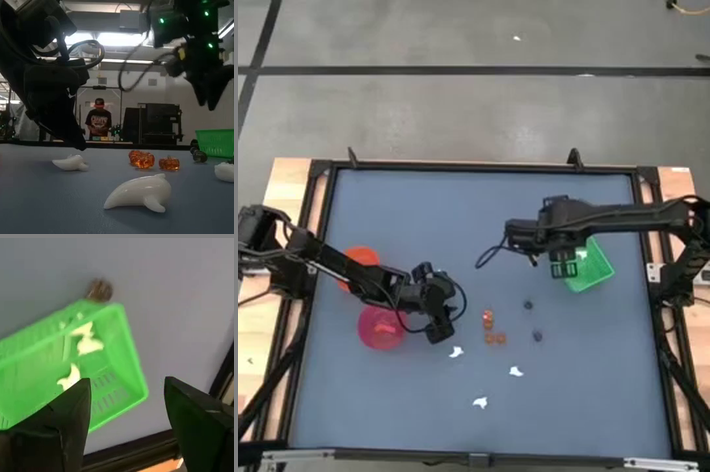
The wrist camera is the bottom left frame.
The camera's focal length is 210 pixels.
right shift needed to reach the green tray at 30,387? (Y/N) N.
